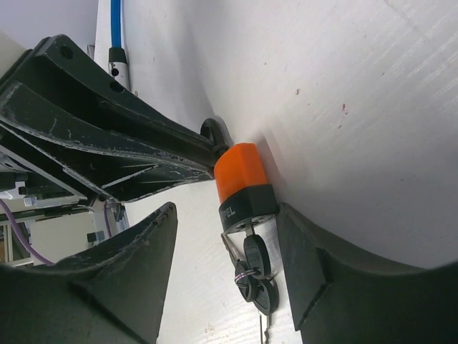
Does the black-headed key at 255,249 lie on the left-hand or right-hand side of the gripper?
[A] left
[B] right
B

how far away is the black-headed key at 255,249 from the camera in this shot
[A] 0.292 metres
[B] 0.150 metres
B

